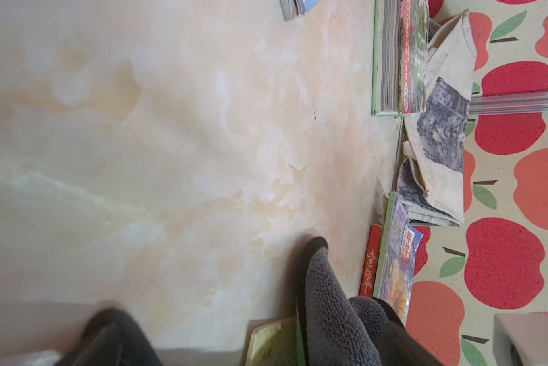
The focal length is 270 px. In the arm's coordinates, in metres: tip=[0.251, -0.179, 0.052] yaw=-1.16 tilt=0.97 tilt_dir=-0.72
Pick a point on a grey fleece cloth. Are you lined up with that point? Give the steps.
Grey fleece cloth: at (343, 322)
Spot straight below the gripper: (176, 296)
Error right in the image: about 0.080 m
Error up in the image: about -0.034 m
Image right, in the arm's axes = (cos(yaw), sin(yaw)) = (cos(-1.16), sin(-1.16)) = (0.399, -0.917)
Image up, in the arm's axes = (-sin(yaw), cos(yaw)) = (0.917, 0.399)
Move = error right * image right + error up * image up = 0.080 * (0.399, -0.917) + (-0.034) * (0.917, 0.399) = (0.001, -0.087) m
Goal = tip + move = (0.251, -0.179) + (0.001, -0.087) = (0.252, -0.266) m
Distance to move = sqrt(0.001^2 + (-0.087)^2) = 0.087 m
Lined up (within 0.02 m)? 0.087 >= 0.02, so no
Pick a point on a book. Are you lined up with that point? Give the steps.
Book: at (400, 41)
Spot straight below the gripper: (176, 296)
Error right in the image: about 0.306 m
Error up in the image: about 0.179 m
Image right, in the arm's axes = (cos(yaw), sin(yaw)) = (cos(-1.16), sin(-1.16)) = (0.399, -0.917)
Image up, in the arm's axes = (-sin(yaw), cos(yaw)) = (0.917, 0.399)
Move = error right * image right + error up * image up = 0.306 * (0.399, -0.917) + 0.179 * (0.917, 0.399) = (0.286, -0.209) m
Goal = tip + move = (0.251, -0.179) + (0.286, -0.209) = (0.537, -0.388) m
Distance to move = sqrt(0.286^2 + (-0.209)^2) = 0.354 m
Lined up (within 0.02 m)? 0.354 >= 0.02, so no
